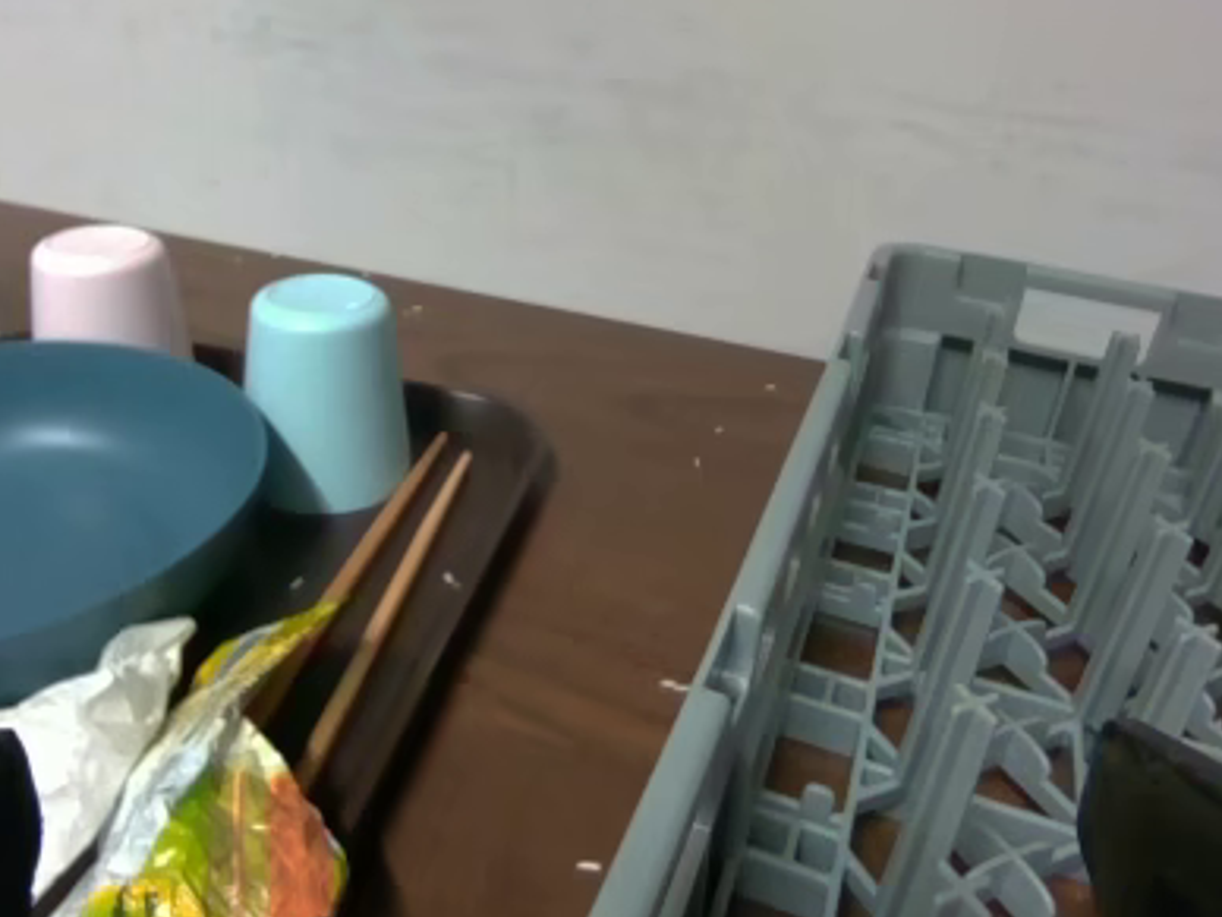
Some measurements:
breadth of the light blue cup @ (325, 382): 6.1 centimetres
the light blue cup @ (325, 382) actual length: 10.0 centimetres
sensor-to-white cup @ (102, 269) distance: 43.9 centimetres
